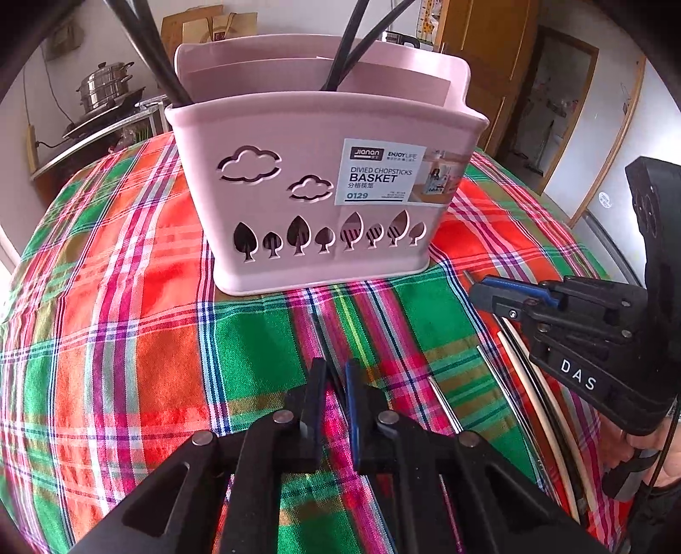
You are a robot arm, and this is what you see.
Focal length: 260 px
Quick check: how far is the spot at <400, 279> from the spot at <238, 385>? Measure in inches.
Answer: 4.6
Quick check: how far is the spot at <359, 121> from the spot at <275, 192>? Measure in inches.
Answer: 1.9
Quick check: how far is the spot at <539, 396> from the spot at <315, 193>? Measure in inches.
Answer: 7.0
